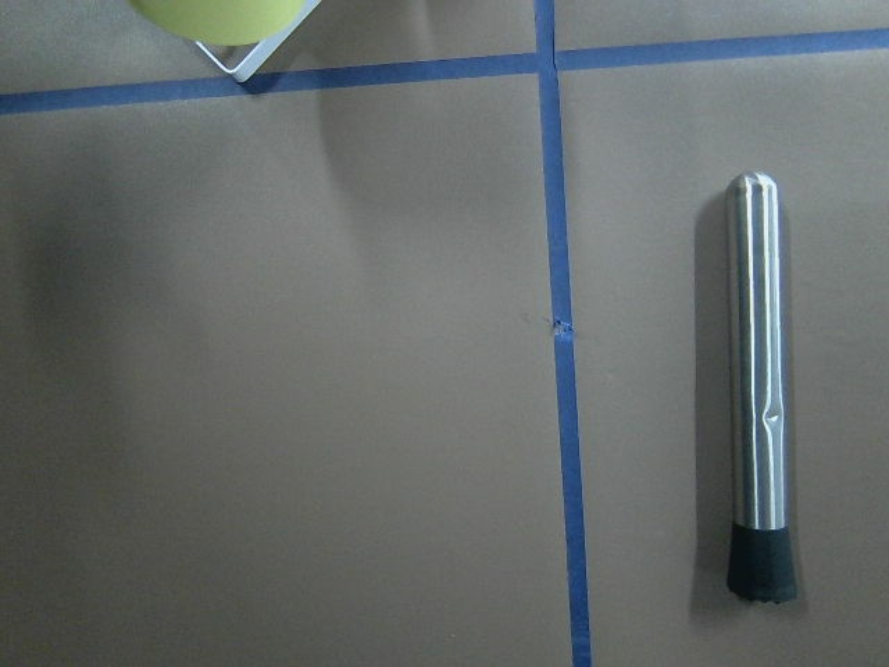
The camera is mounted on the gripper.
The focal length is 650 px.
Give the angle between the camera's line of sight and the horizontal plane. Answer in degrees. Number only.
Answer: 87
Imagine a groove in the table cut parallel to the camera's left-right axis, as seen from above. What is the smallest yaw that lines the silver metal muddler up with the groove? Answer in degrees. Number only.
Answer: 89
